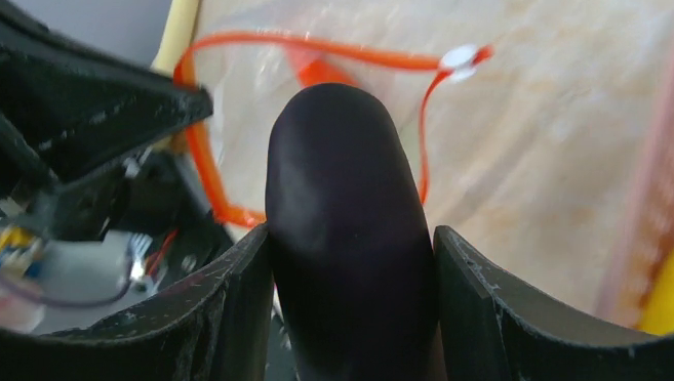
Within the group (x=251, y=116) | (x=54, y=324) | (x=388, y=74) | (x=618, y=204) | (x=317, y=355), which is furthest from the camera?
(x=54, y=324)

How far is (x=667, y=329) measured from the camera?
0.18m

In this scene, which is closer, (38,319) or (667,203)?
(667,203)

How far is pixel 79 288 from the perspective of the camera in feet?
2.08

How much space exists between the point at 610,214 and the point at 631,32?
0.11 m

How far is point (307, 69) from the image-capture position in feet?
1.35

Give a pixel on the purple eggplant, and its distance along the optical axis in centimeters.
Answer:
(345, 222), 11.9 centimeters

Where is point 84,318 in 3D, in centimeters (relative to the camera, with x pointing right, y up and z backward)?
(-32.5, -16.5, -60.3)

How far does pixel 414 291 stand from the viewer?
120mm

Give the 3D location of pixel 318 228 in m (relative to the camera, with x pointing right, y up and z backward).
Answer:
(-0.005, -0.010, -0.119)

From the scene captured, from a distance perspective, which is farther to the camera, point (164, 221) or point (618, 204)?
point (164, 221)

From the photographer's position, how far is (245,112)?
0.48 metres

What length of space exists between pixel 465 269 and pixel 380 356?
3.3cm

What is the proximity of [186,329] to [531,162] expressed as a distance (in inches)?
9.80

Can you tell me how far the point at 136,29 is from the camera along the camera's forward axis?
0.67 meters

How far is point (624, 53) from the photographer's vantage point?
0.803 feet

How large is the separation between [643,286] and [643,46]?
0.467ft

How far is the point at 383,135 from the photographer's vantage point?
134 millimetres
